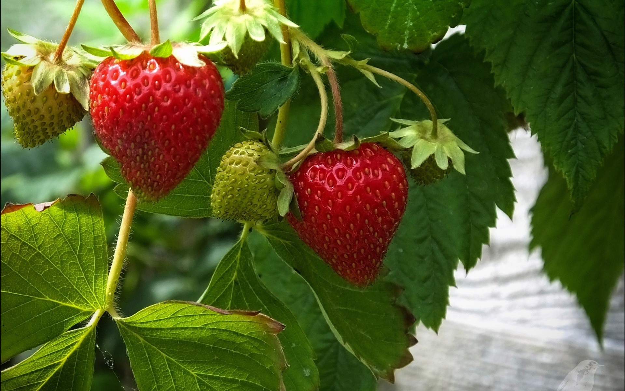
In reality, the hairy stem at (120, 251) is 0.3 centimetres wide.
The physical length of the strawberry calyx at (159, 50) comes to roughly 3.3 centimetres.
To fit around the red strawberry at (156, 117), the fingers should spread 3.1 centimetres.
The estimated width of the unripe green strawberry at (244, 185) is 1.5 centimetres.
